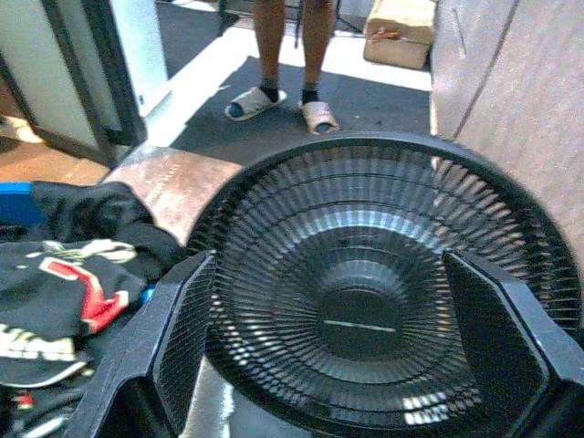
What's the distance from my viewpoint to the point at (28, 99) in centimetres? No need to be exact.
Roughly 102 cm.
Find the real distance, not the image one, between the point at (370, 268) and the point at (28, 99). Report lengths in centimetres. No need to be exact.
Roughly 112 cm.
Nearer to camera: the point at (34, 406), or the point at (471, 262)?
The point at (471, 262).
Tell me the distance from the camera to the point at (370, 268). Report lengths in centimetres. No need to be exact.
Roughly 30 cm.
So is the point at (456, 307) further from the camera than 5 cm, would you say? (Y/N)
Y.
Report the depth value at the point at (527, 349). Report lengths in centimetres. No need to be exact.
Roughly 7 cm.
